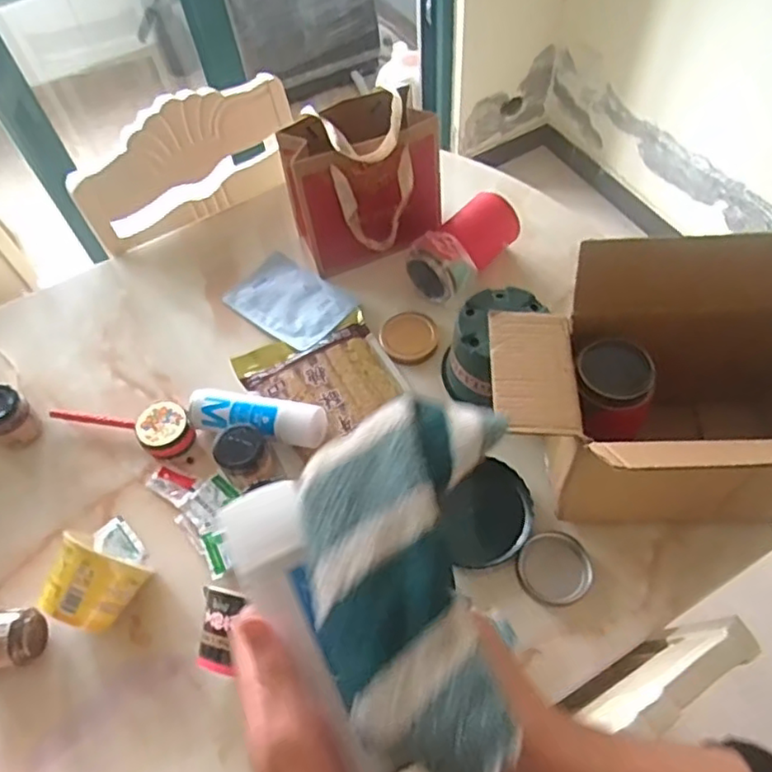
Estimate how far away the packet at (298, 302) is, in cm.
91.6
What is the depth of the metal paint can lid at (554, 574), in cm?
70.2
